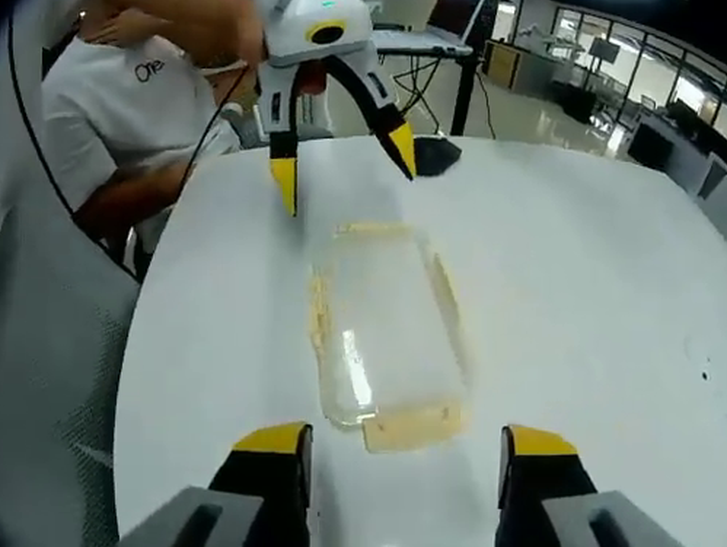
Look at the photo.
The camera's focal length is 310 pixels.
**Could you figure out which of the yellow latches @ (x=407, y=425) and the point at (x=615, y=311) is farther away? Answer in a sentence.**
Of the yellow latches @ (x=407, y=425) and the point at (x=615, y=311), the one farther from the camera is the point at (x=615, y=311).

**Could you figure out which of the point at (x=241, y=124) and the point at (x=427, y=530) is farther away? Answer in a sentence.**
Of the point at (x=241, y=124) and the point at (x=427, y=530), the one farther from the camera is the point at (x=241, y=124).

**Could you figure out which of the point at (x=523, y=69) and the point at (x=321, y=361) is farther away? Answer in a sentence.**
Of the point at (x=523, y=69) and the point at (x=321, y=361), the one farther from the camera is the point at (x=523, y=69).

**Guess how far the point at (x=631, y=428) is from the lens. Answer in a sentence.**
The point at (x=631, y=428) is at a depth of 15.9 centimeters.

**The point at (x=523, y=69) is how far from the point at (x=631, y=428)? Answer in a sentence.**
Between the point at (x=631, y=428) and the point at (x=523, y=69), the distance is 499.6 centimeters.

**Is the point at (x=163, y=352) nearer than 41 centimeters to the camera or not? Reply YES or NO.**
YES

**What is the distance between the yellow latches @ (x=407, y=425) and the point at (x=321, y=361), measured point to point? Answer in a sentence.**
The vector from the yellow latches @ (x=407, y=425) to the point at (x=321, y=361) has a length of 7.6 centimeters.

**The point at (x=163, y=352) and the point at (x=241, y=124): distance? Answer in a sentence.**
The distance of the point at (x=163, y=352) from the point at (x=241, y=124) is about 80.4 centimeters.

